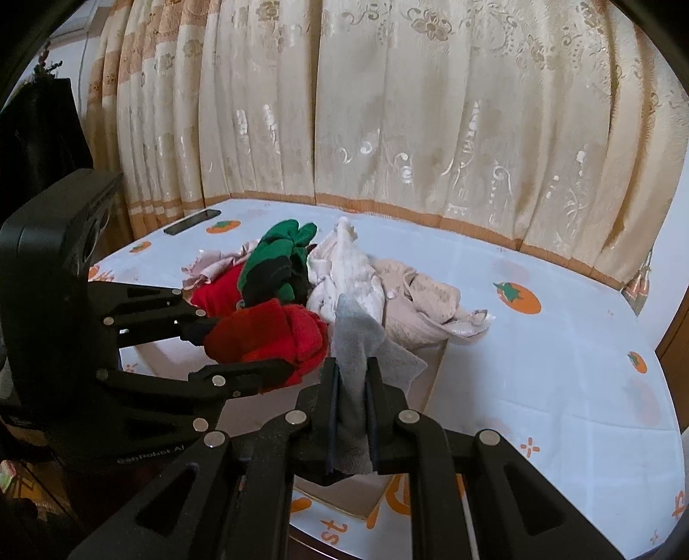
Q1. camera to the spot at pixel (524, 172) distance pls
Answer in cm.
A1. roughly 39.4 centimeters

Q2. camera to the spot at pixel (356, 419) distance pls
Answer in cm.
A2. roughly 9.6 centimeters

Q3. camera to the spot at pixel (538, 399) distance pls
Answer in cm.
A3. roughly 20.0 centimeters

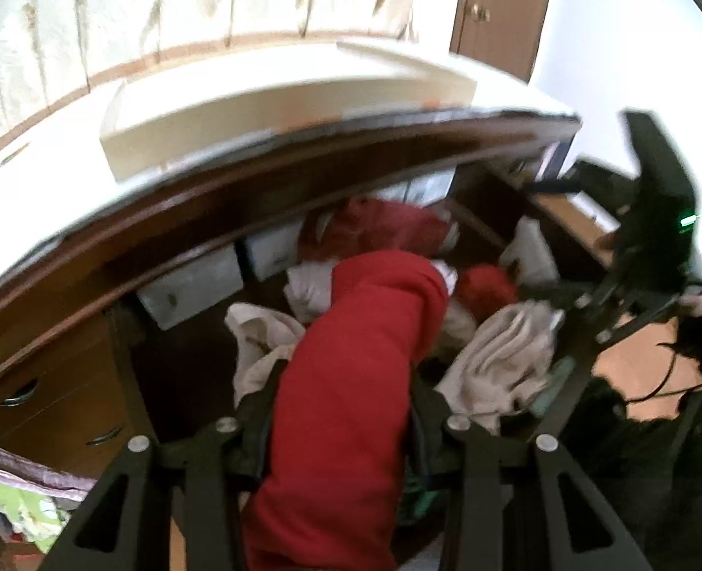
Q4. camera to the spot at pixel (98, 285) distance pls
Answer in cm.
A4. roughly 12.8 centimeters

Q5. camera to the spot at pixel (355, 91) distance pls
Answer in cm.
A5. roughly 16.7 centimeters

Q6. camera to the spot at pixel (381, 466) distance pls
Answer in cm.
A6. roughly 6.9 centimeters

